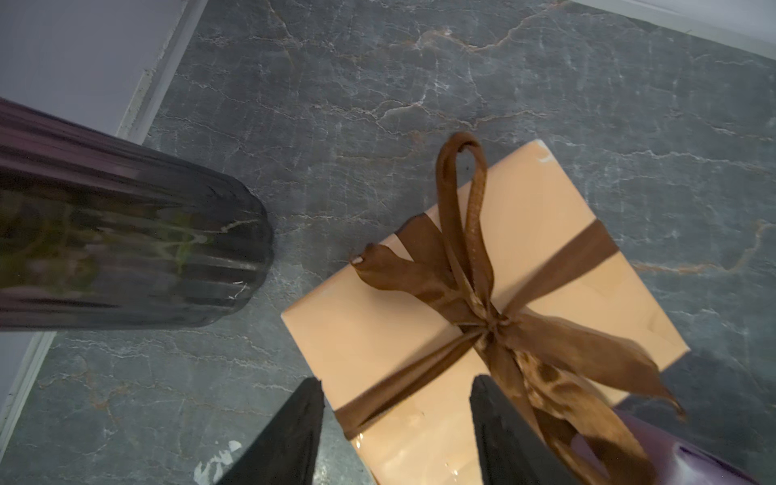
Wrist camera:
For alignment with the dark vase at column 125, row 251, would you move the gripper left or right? left
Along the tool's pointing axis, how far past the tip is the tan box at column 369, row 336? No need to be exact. about 4 centimetres
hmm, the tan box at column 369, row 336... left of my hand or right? left
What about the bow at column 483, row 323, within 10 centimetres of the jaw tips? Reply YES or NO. YES
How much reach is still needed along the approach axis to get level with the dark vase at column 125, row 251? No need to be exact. about 4 centimetres
